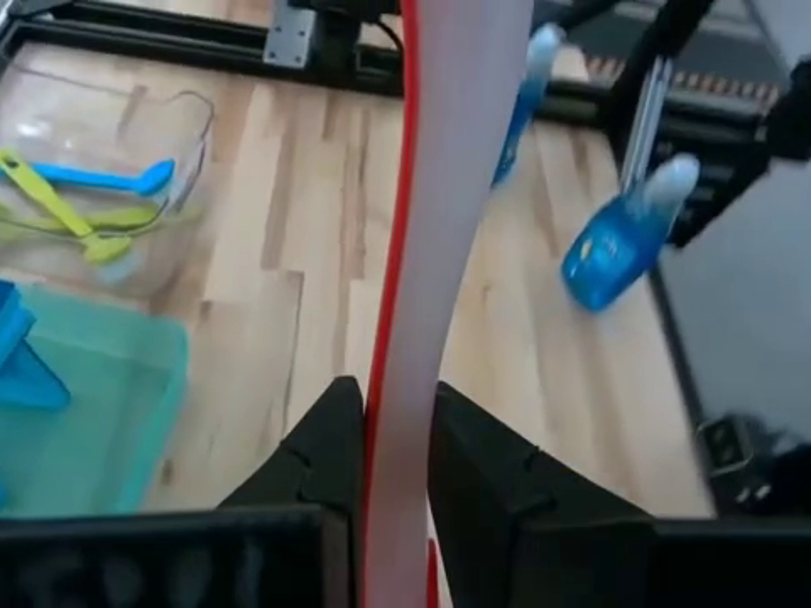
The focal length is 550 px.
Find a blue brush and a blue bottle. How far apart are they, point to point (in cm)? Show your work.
Blue brush: pixel (147, 184), depth: about 52.6 cm
Blue bottle: pixel (612, 254), depth: about 49.7 cm
Offset in the image plane: about 44.0 cm
Depth offset = 52.6 - 49.7 = 2.9 cm
Total distance = sqrt(offset in the image plane^2 + depth offset^2) = sqrt(44.0^2 + 2.9^2) = 44.1 cm
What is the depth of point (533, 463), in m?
0.071
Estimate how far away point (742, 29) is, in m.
2.484
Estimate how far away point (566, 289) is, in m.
0.555
